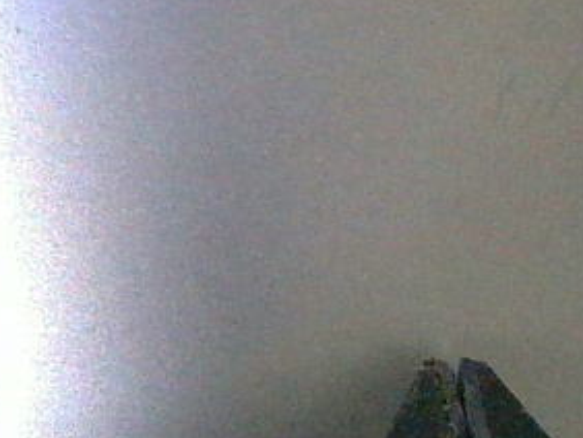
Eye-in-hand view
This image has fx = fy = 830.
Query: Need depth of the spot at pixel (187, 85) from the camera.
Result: Approximately 10.7 centimetres
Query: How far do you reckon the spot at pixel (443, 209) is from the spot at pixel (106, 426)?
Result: Approximately 5.1 centimetres
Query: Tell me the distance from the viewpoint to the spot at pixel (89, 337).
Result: Approximately 10.7 centimetres
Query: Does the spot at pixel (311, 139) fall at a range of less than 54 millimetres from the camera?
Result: No
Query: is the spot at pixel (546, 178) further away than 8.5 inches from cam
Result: No
